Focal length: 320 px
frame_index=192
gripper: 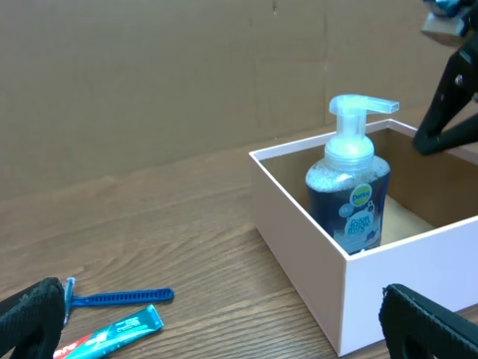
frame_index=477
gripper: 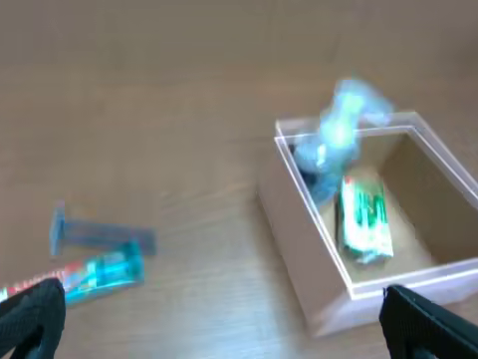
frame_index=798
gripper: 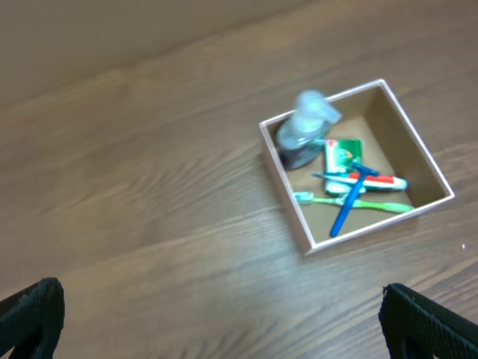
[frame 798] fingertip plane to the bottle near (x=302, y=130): 13.3 inches
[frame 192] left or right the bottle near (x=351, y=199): right
